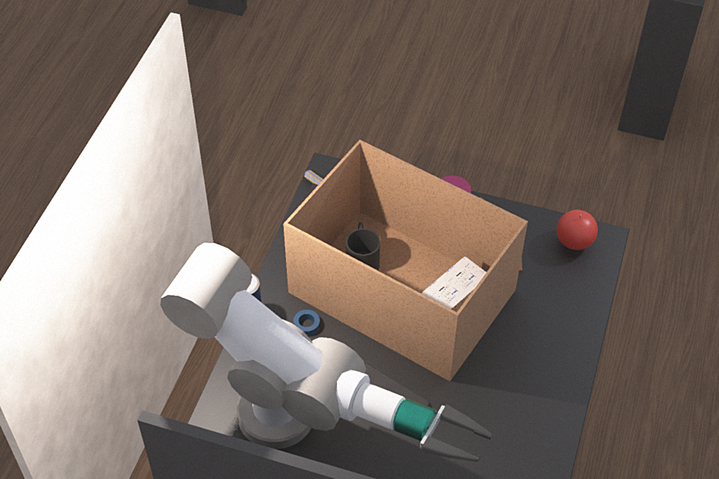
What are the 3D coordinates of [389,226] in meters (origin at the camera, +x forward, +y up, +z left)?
(2.531, 0.028, -0.064)

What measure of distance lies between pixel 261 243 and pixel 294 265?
102.6cm

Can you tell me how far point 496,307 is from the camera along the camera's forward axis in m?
2.357

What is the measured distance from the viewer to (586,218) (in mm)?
2457

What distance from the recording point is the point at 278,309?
2.404m

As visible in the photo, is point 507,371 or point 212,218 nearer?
point 507,371

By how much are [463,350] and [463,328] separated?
93 mm

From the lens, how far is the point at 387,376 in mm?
2300

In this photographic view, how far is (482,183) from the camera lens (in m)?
3.497

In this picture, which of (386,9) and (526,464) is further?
(386,9)

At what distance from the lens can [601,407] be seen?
3032mm

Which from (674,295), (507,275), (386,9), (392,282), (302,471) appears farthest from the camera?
(386,9)

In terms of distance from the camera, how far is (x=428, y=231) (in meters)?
2.462

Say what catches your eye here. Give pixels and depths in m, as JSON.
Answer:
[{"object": "mug", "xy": [364, 246], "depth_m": 2.474}]

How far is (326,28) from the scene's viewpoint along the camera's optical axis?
3.910 metres

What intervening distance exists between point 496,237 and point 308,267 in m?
0.372

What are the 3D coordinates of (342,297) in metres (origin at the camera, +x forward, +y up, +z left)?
(2.318, -0.112, 0.033)

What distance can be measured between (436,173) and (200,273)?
1.636 metres
